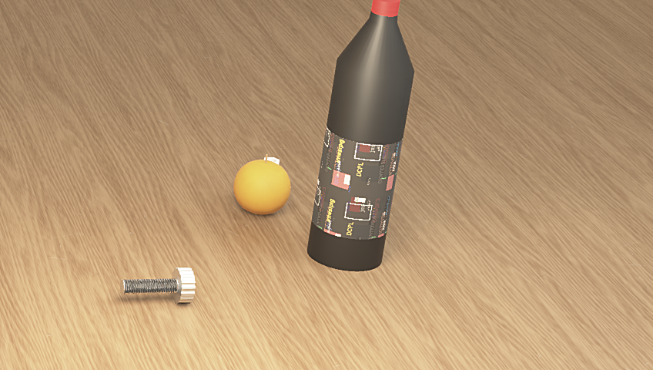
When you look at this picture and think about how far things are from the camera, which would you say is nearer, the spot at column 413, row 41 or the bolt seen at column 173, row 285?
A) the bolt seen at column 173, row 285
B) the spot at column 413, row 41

A)

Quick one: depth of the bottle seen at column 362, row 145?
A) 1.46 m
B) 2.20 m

B)

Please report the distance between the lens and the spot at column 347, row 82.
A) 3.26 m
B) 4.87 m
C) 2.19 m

C)

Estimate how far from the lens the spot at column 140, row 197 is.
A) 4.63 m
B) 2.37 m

B)

